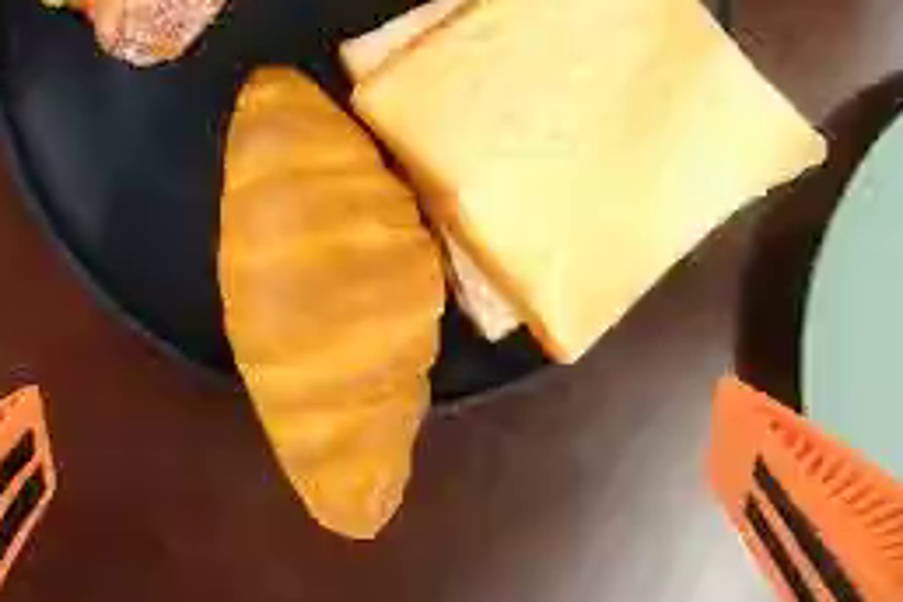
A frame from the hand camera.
Considering only the image's vertical axis, the way the croissant lies from the black plate at (110, 141) is down.
The side of the image the black plate at (110, 141) must move toward to reach the croissant is the right.
